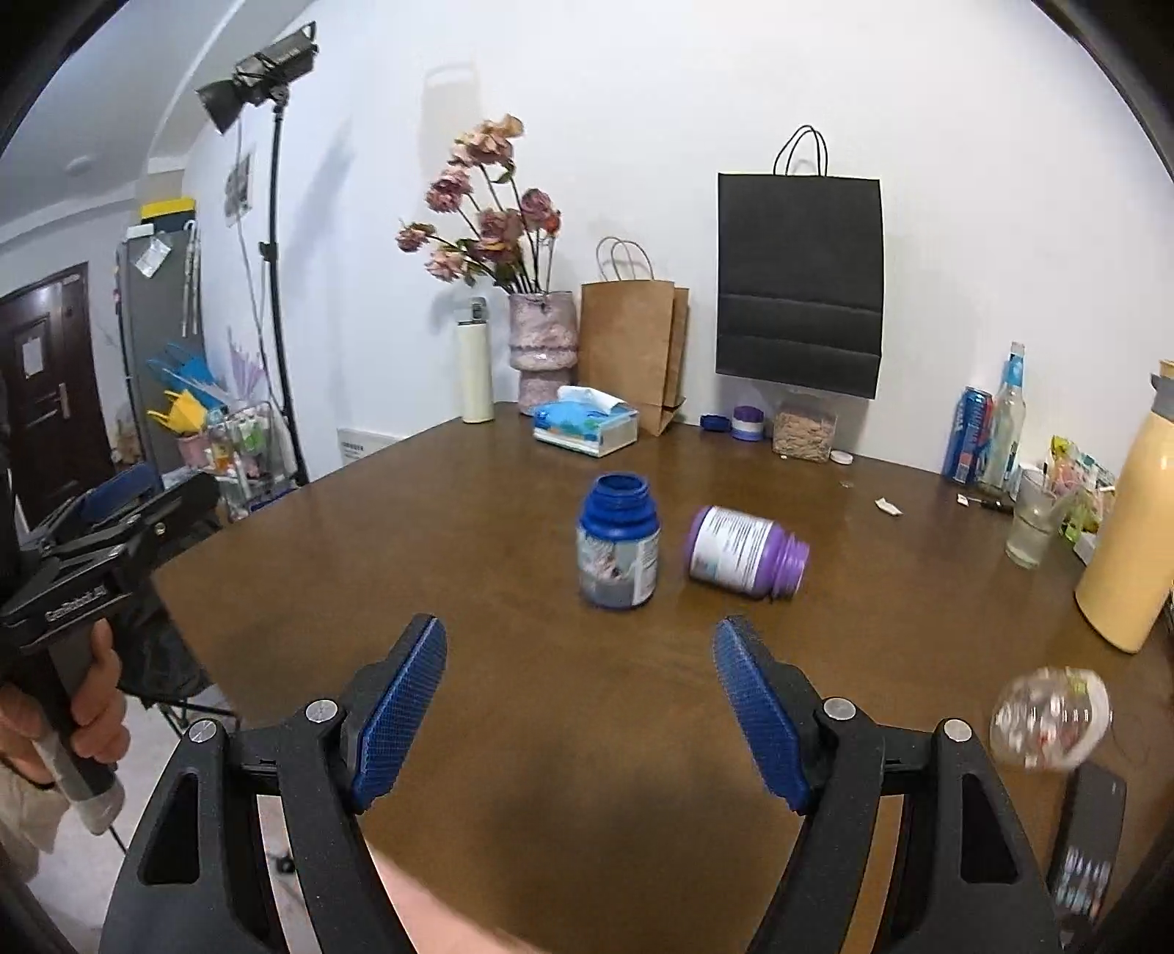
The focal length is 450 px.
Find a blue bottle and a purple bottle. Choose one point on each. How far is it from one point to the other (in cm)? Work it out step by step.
Blue bottle: at (618, 544), depth ≈ 32.9 cm
Purple bottle: at (745, 552), depth ≈ 33.8 cm
Offset in the image plane ≈ 10.3 cm
Depth offset = 33.8 − 32.9 = 0.9 cm
Distance = √(offset in the image plane² + depth offset²) = √(10.3² + 0.9²) = 10.3 cm
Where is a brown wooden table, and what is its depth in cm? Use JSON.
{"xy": [514, 734], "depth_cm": 24.7}
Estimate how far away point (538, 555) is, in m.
0.433
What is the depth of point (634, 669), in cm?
29.9
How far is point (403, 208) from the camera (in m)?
0.929
